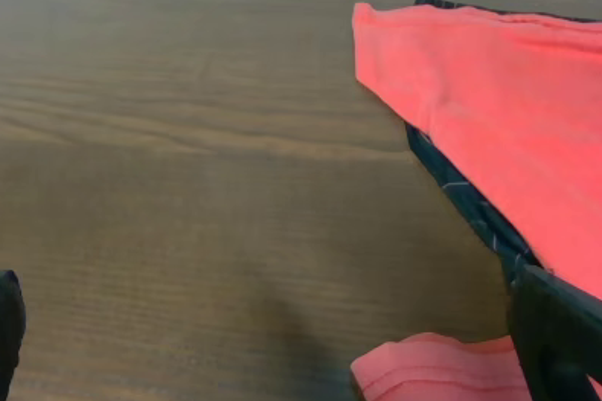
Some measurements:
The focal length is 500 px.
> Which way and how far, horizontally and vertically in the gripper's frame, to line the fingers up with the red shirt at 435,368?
right 7.3cm / down 10.7cm
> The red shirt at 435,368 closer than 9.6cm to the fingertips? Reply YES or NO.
NO
